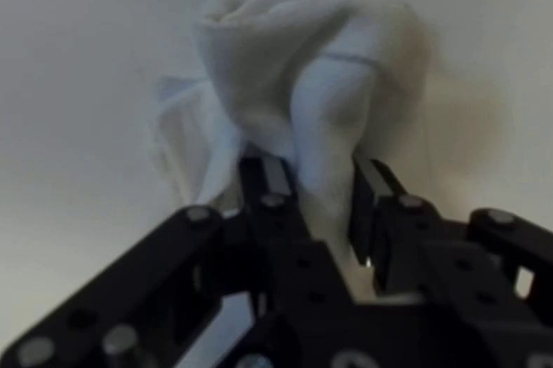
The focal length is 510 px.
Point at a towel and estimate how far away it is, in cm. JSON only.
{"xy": [311, 42], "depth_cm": 15.3}
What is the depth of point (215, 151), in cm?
17.5
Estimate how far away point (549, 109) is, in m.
0.183
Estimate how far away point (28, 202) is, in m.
0.194
